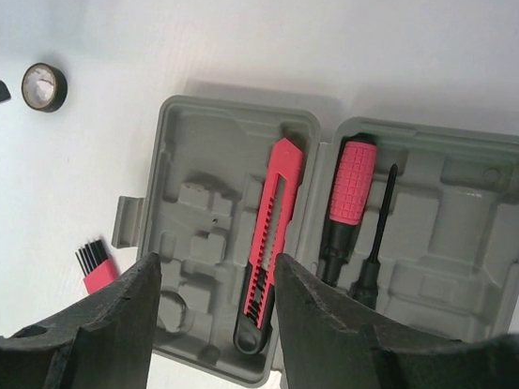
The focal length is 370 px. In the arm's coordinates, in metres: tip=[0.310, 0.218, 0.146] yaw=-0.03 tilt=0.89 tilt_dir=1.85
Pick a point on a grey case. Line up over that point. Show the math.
Grey case: pixel (449, 254)
Where the gripper would land: (276, 233)
Gap right in the picture ≈ 0.110 m
Gap up in the picture ≈ -0.011 m
Picture right, in the arm's axes = (cos(yaw), sin(yaw)) = (cos(-0.03), sin(-0.03)) = (1.000, -0.030)
Picture up, in the arm's axes = (-sin(yaw), cos(yaw)) = (0.030, 1.000)
Move = gap right × picture right + gap up × picture up = 0.110 × (1.000, -0.030) + (-0.011) × (0.030, 1.000) = (0.110, -0.014) m
Goal = tip + move = (0.310, 0.218) + (0.110, -0.014) = (0.420, 0.204) m
Distance to move = √(0.110² + (-0.014)²) = 0.111 m
Lined up before the move (within 0.02 m)? 0.111 ≥ 0.02, so no
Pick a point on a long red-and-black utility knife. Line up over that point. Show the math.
Long red-and-black utility knife: pixel (278, 200)
Where the gripper would land: (276, 233)
Gap right in the picture ≈ 0.000 m
Gap up in the picture ≈ 0.024 m
Picture right, in the arm's axes = (cos(yaw), sin(yaw)) = (cos(-0.03), sin(-0.03)) = (1.000, -0.030)
Picture up, in the arm's axes = (-sin(yaw), cos(yaw)) = (0.030, 1.000)
Move = gap right × picture right + gap up × picture up = 0.000 × (1.000, -0.030) + 0.024 × (0.030, 1.000) = (0.001, 0.024) m
Goal = tip + move = (0.310, 0.218) + (0.001, 0.024) = (0.311, 0.242) m
Distance to move = √(0.001² + 0.024²) = 0.024 m
Lined up before the move (within 0.02 m)? 0.024 ≥ 0.02, so no
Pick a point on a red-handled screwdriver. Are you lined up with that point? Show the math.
Red-handled screwdriver: pixel (351, 188)
Where the gripper would land: (276, 233)
Gap right in the picture ≈ 0.050 m
Gap up in the picture ≈ 0.032 m
Picture right, in the arm's axes = (cos(yaw), sin(yaw)) = (cos(-0.03), sin(-0.03)) = (1.000, -0.030)
Picture up, in the arm's axes = (-sin(yaw), cos(yaw)) = (0.030, 1.000)
Move = gap right × picture right + gap up × picture up = 0.050 × (1.000, -0.030) + 0.032 × (0.030, 1.000) = (0.051, 0.030) m
Goal = tip + move = (0.310, 0.218) + (0.051, 0.030) = (0.361, 0.248) m
Distance to move = √(0.051² + 0.030²) = 0.059 m
Lined up (within 0.02 m)? 0.059 ≥ 0.02, so no
